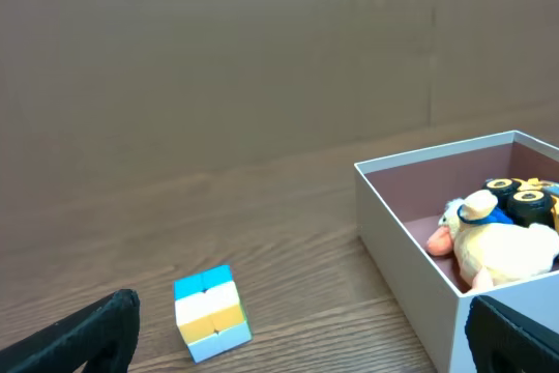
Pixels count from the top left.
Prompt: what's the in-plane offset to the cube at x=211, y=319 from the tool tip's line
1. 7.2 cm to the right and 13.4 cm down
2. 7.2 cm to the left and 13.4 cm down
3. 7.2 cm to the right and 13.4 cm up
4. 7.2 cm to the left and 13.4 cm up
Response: 2

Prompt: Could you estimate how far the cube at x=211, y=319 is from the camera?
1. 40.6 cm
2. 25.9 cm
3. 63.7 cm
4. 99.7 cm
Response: 2

